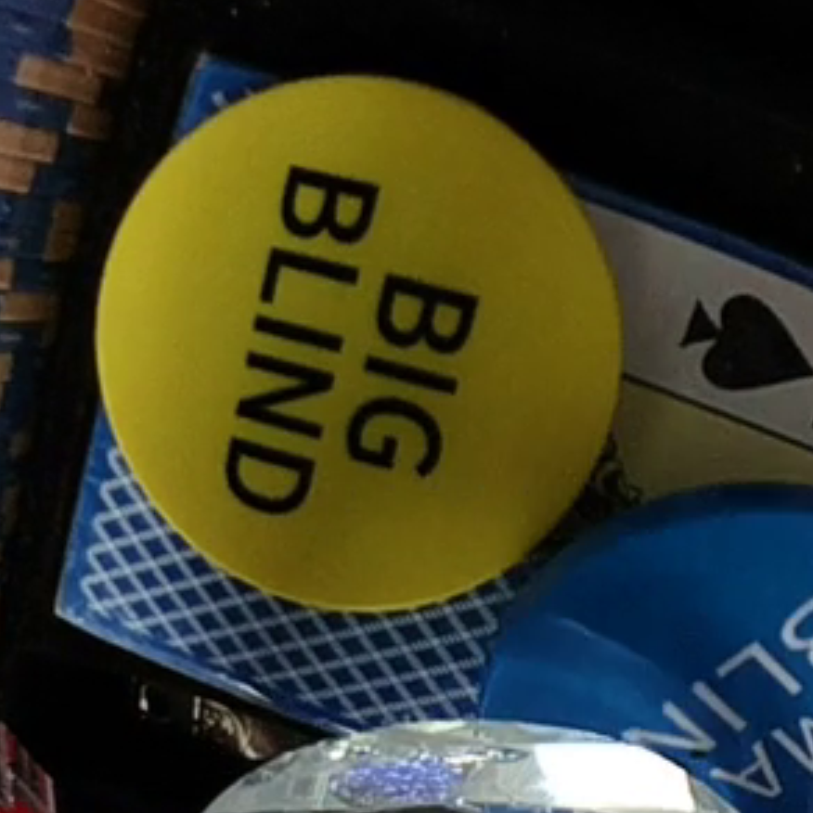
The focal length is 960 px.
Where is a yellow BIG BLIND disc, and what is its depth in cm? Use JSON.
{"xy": [357, 329], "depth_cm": 8.5}
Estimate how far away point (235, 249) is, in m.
0.085
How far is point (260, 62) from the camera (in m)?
0.090
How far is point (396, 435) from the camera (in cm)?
8.7
